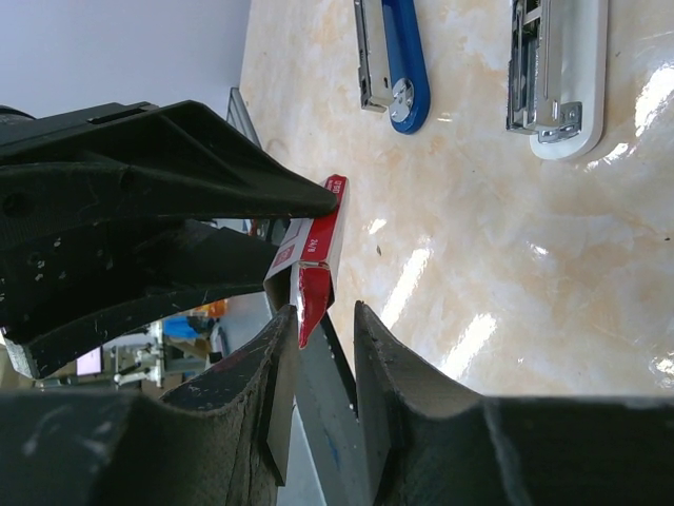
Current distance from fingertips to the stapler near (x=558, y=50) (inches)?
I estimate 5.2 inches.
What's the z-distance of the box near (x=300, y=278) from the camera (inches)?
Somewhere near 5.7 inches.
